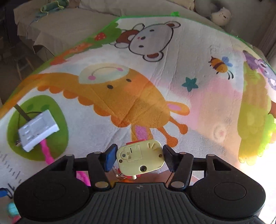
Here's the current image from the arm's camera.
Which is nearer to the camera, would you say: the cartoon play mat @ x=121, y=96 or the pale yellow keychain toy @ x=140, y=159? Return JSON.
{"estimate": "pale yellow keychain toy"}
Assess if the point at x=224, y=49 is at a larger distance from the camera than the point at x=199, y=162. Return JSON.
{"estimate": true}
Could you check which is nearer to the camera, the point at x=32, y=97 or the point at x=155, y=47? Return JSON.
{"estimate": "point at x=32, y=97"}
